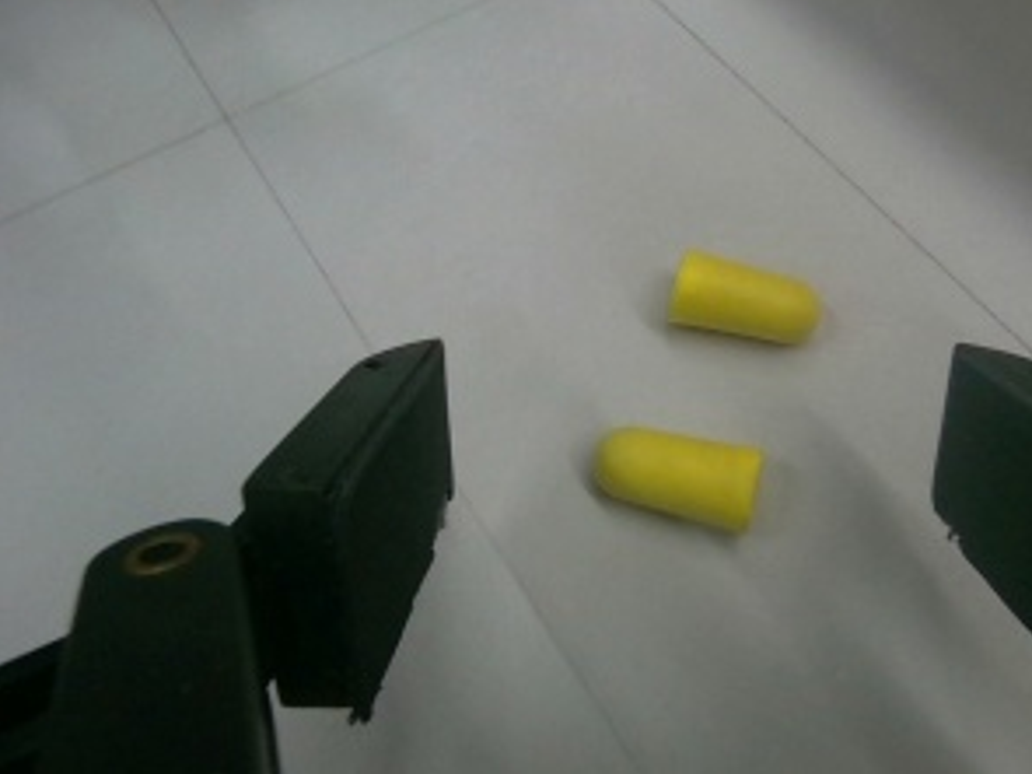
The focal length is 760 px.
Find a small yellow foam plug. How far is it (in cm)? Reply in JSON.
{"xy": [680, 474], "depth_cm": 11.1}
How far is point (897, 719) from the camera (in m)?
0.107
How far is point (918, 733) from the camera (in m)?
0.106
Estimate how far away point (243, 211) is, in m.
0.145
